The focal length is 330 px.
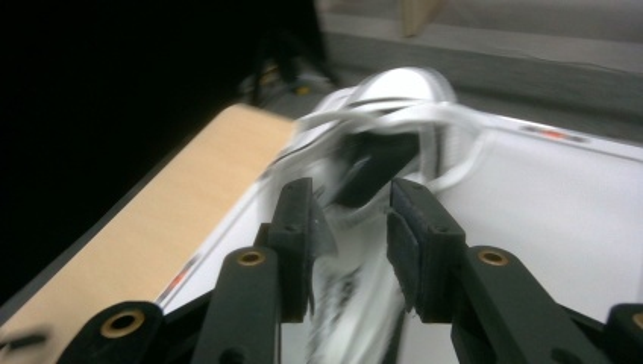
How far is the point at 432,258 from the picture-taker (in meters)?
0.074

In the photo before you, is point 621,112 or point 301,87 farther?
point 301,87

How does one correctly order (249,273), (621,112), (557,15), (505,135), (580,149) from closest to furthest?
(249,273)
(580,149)
(505,135)
(621,112)
(557,15)

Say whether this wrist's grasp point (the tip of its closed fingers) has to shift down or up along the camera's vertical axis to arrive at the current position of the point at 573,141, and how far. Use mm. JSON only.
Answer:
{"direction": "up", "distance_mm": 35}

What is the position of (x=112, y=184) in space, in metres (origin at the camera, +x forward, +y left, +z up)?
(1.188, 0.752, -0.005)

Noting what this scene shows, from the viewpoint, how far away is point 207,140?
575 millimetres

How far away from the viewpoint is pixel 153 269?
1.457 ft

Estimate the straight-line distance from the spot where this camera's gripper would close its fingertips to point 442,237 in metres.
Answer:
0.043

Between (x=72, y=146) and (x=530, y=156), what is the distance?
1.244 m

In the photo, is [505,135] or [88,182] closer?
[505,135]

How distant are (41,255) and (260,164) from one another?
1071mm

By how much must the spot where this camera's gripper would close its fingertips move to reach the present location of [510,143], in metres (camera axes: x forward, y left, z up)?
(0.113, -0.122, 0.036)

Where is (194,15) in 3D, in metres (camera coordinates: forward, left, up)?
(1.168, 0.447, 0.597)

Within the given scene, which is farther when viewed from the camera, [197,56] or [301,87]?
[301,87]

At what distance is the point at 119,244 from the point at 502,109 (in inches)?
49.40

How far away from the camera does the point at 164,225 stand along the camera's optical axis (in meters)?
0.485

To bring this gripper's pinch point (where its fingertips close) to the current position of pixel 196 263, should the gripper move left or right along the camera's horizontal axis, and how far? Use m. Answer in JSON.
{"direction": "left", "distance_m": 0.095}

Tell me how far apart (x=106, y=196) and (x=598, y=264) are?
4.508 ft

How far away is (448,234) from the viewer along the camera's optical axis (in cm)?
7.3

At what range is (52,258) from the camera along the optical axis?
1.133m

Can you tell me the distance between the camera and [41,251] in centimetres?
109.8

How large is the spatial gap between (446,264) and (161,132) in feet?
4.451

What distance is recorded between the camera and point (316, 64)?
1516 millimetres

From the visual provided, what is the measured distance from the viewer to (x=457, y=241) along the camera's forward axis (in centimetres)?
7.3

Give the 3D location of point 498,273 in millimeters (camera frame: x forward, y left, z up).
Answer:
(65, -35, -18)

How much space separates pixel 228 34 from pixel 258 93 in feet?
0.856

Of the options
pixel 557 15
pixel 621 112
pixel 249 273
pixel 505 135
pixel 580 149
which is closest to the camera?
pixel 249 273
